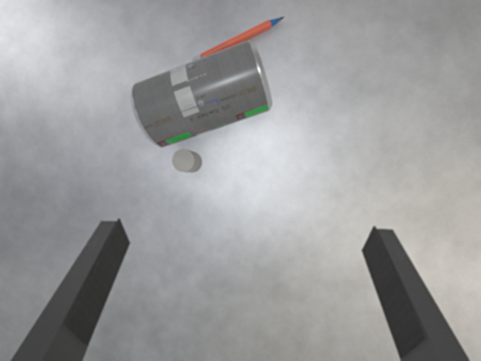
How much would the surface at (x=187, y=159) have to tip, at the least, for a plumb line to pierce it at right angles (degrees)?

About 1°

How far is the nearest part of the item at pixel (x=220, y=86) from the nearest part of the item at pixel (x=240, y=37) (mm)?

About 21 mm

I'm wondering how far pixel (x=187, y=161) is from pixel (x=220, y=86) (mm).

About 80 mm

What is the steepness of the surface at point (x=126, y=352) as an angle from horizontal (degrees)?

About 0°

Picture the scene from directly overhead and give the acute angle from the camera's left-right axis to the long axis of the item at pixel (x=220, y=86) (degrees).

About 18°

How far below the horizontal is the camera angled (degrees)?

About 83°

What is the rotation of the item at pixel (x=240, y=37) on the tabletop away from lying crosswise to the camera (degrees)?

About 23°

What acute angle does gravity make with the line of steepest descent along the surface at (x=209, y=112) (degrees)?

About 45°

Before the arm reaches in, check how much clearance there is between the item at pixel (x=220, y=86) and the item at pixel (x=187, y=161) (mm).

About 8 mm

